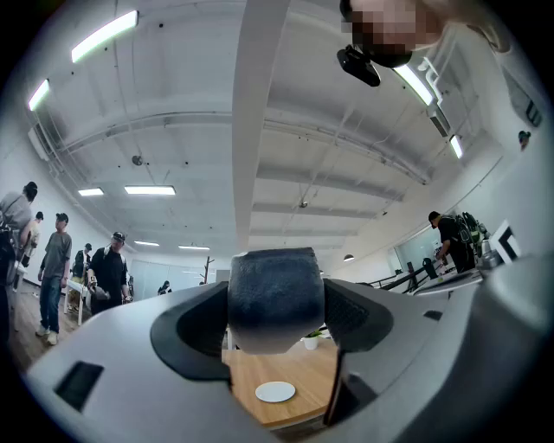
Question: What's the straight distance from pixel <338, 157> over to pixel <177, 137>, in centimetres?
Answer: My estimate is 334.3 centimetres.

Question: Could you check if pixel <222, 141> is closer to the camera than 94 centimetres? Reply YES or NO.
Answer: NO.

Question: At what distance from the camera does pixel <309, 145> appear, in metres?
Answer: About 2.422 metres.

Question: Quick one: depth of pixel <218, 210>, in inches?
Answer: Roughly 158.6 inches from the viewpoint.

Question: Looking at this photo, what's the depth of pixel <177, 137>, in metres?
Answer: Around 1.901 metres.

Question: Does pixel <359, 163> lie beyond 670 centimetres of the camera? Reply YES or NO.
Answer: NO.

